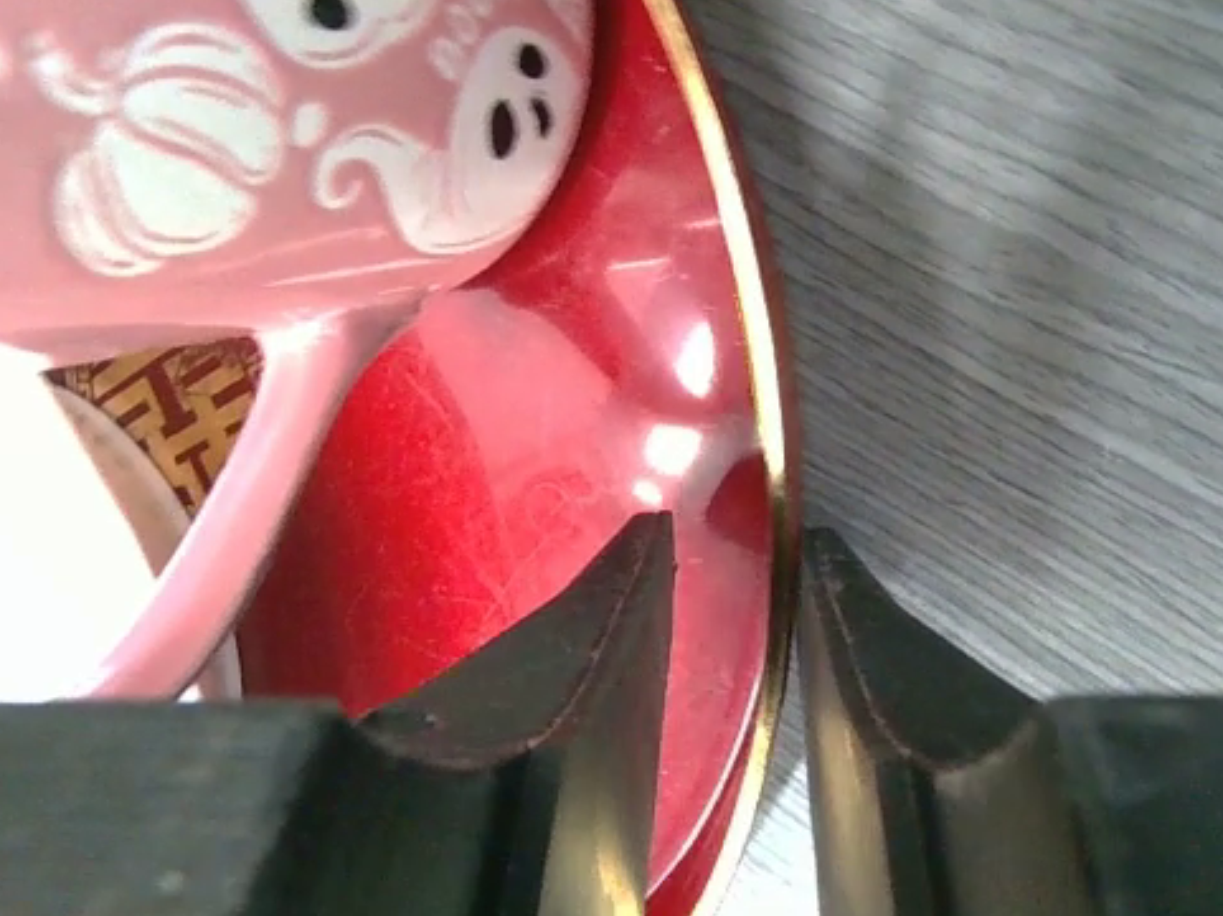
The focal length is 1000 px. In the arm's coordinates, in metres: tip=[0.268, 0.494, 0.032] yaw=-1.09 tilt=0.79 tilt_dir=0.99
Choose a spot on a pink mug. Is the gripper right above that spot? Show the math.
Pink mug: at (262, 72)
Where the gripper would land: (736, 547)
Gap right in the picture: about -0.020 m
Gap up in the picture: about 0.062 m
Picture right, in the arm's axes = (cos(yaw), sin(yaw)) = (cos(-1.09), sin(-1.09)) = (0.462, -0.887)
Picture up, in the arm's axes = (-sin(yaw), cos(yaw)) = (0.887, 0.462)
Move = gap right * picture right + gap up * picture up = -0.020 * (0.462, -0.887) + 0.062 * (0.887, 0.462) = (0.046, 0.046) m
Goal = tip + move = (0.268, 0.494) + (0.046, 0.046) = (0.314, 0.540) m
Distance to move = sqrt(0.046^2 + 0.046^2) = 0.065 m
Lined up (within 0.02 m)? 0.065 >= 0.02, so no
